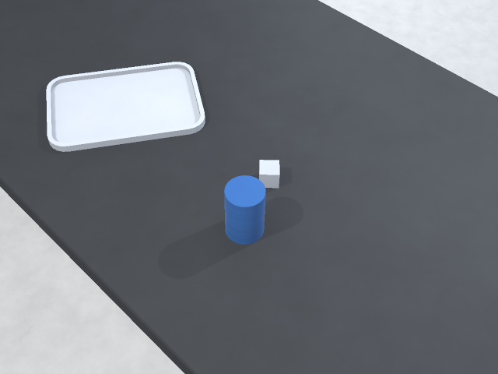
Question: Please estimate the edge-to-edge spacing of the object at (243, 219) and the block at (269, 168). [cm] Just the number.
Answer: 4.6

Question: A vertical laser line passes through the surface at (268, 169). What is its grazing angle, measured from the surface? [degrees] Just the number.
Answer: 90

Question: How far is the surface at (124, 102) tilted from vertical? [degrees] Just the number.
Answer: 90

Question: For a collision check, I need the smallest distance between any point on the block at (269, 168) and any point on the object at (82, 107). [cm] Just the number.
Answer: 11.5

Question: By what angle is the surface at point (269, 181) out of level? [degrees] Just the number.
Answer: 90

